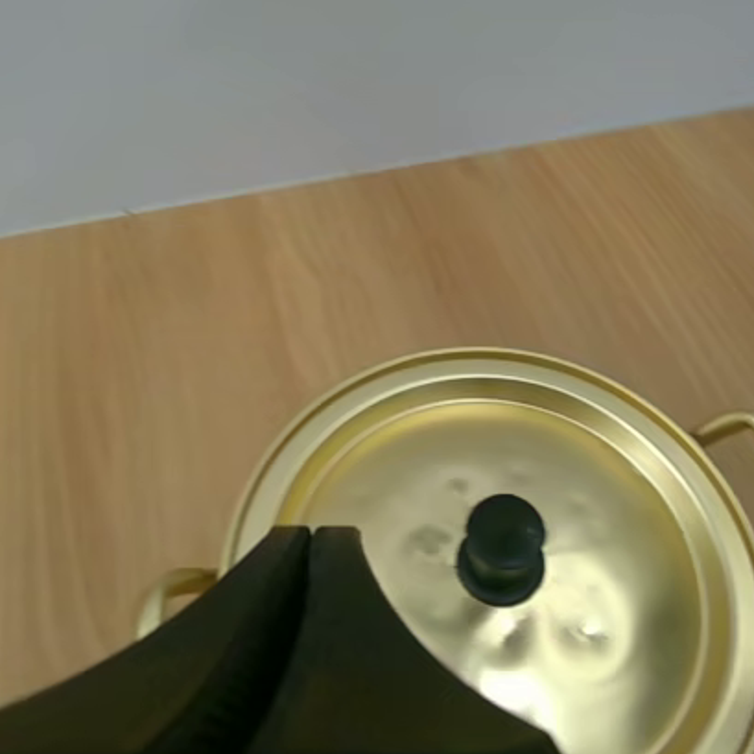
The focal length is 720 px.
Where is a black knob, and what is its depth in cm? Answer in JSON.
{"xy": [500, 555], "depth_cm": 20.0}
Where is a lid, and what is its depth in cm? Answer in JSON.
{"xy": [561, 546], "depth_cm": 22.7}
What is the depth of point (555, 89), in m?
0.44
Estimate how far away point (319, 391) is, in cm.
35.3
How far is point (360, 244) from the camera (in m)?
0.41
